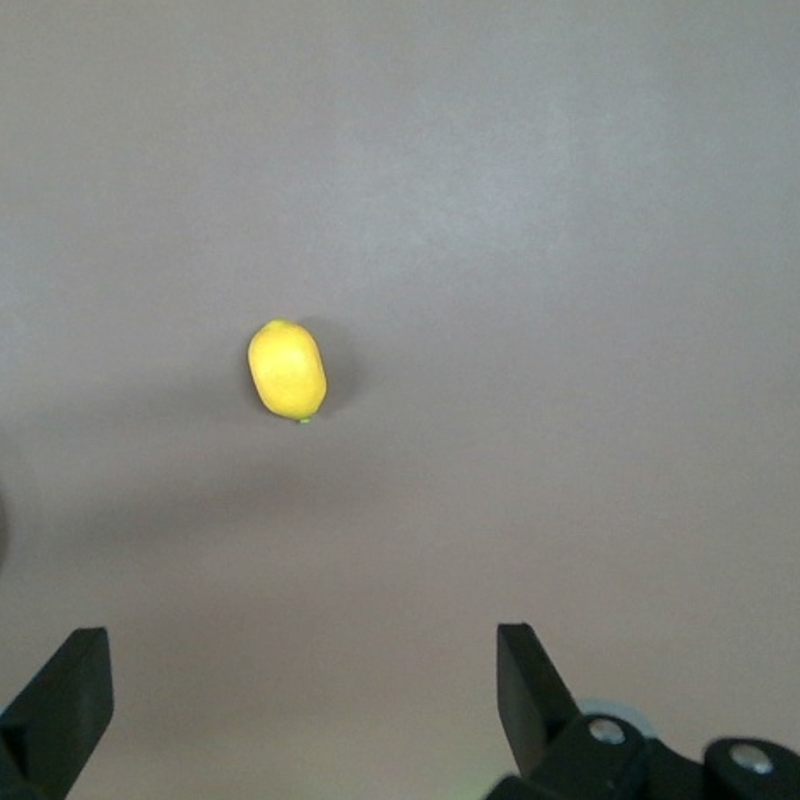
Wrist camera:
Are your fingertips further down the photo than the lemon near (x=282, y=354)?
yes
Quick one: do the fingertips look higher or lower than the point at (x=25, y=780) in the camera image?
higher
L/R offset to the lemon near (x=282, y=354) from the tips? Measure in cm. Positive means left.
+3.9
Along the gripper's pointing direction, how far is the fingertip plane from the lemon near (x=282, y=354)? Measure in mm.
379
